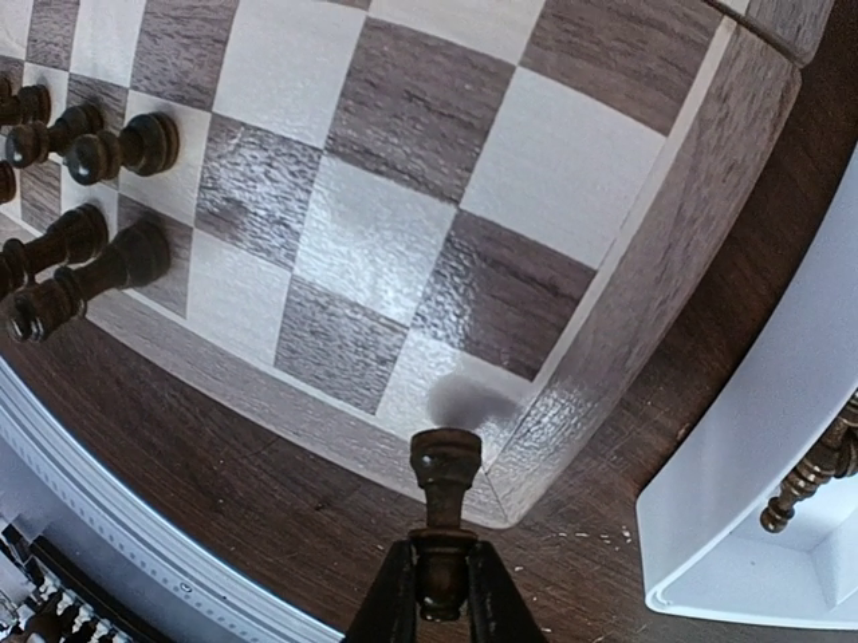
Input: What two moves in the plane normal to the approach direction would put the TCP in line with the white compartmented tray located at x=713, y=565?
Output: 9.6 centimeters right / 4.3 centimeters down
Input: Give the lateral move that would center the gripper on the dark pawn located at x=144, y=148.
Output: 7.1 centimeters left
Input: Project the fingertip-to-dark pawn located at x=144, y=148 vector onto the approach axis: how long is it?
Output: 3.3 centimeters
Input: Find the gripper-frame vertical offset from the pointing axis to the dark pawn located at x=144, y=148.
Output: 8.9 centimeters up
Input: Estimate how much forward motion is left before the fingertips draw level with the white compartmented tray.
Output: 1.5 centimeters
